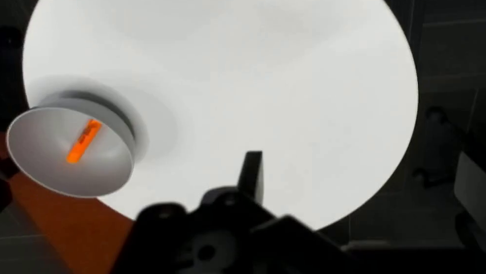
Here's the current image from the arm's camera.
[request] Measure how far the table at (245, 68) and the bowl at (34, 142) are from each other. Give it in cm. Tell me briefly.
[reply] 34.3 centimeters
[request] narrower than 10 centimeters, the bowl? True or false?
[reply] False
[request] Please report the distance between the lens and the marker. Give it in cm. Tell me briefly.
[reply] 56.4 centimeters or so.
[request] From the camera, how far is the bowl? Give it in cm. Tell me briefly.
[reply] That's 54.9 centimeters.
